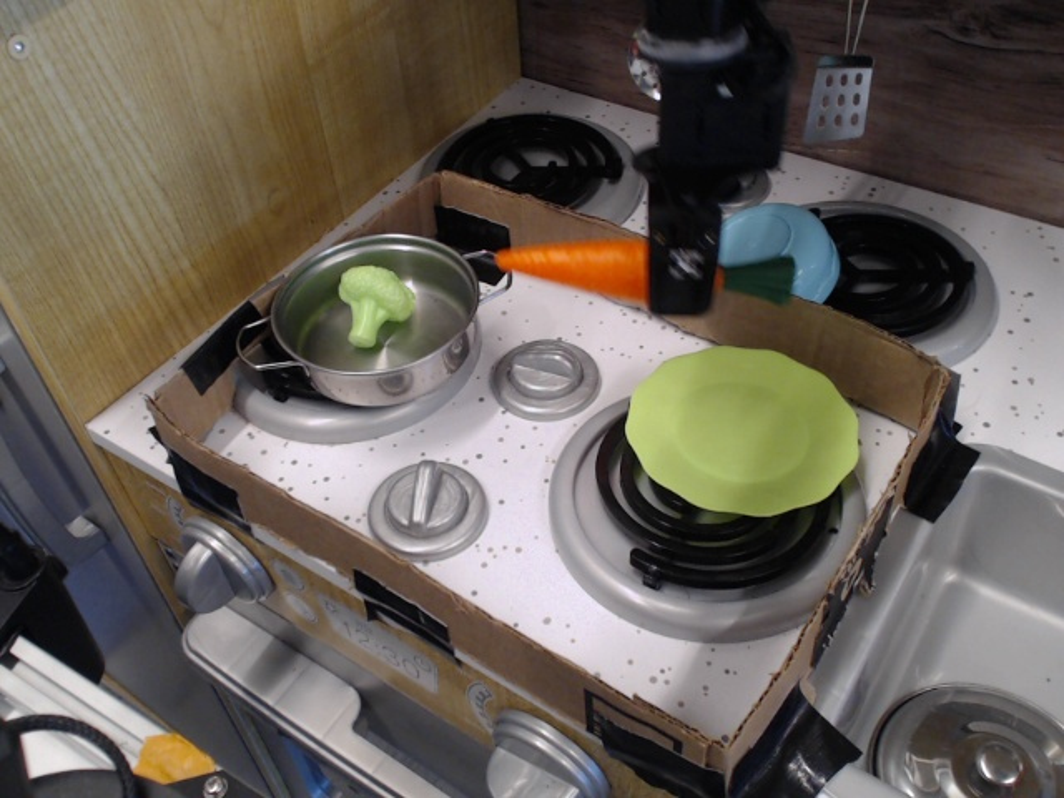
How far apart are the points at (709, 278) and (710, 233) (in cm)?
2.7
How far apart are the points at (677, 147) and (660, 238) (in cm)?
3.5
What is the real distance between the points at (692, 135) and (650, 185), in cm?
5.1
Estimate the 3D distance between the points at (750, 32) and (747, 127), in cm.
3.5
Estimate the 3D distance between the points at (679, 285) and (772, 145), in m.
0.066
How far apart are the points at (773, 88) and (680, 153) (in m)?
0.041
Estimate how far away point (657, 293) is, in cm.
41.3
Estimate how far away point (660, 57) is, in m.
0.362
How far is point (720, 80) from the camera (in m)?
0.369
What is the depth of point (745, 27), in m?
0.380
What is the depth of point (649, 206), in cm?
43.9
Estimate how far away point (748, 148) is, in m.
0.385
